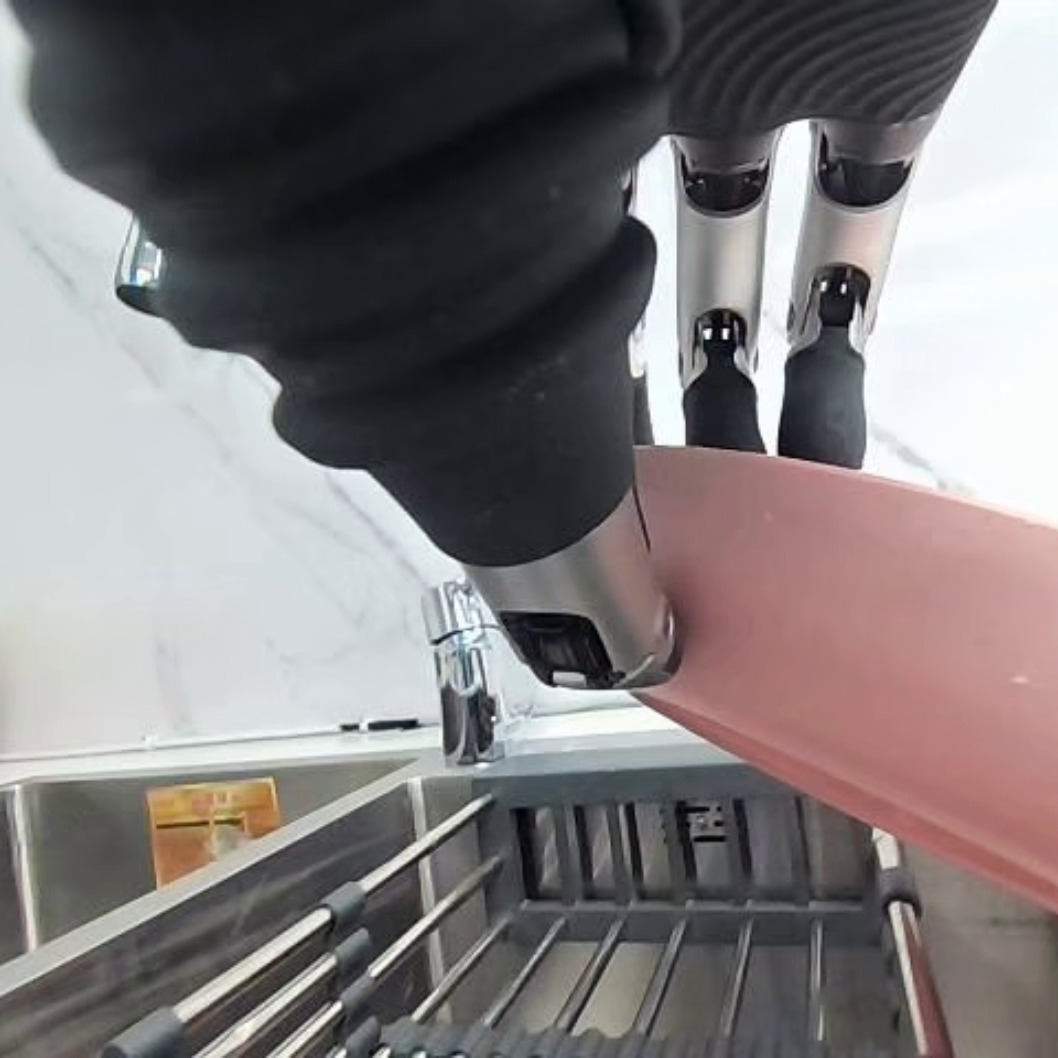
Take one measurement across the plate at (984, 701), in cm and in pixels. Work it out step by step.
Actual span ≈ 5.0 cm
Edge pixels: (927, 850), (1052, 527)
Span in pixels = √((1052 - 927)² + (850 - 527)²) = 346 px
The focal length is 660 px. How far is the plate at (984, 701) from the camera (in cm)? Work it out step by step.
Depth = focal length × actual span / span in pixels = 660 × 5.0 / 346 = 9.5 cm
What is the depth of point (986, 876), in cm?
9.0
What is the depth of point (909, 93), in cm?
6.3
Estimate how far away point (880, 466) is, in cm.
45.6
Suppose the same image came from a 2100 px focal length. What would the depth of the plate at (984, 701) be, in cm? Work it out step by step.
Depth = focal length × actual span / span in pixels = 2100 × 5.0 / 346 = 30.3 cm
